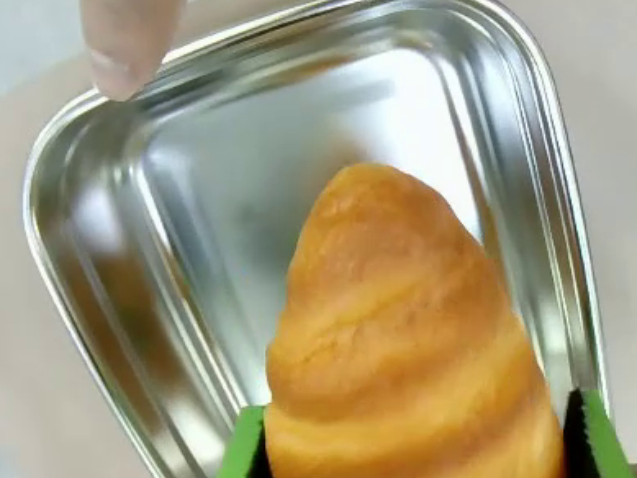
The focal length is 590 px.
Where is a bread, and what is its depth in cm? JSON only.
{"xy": [415, 437], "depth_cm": 10.5}
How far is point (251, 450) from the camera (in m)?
0.119
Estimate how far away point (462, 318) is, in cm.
10.6
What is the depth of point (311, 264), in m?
0.108
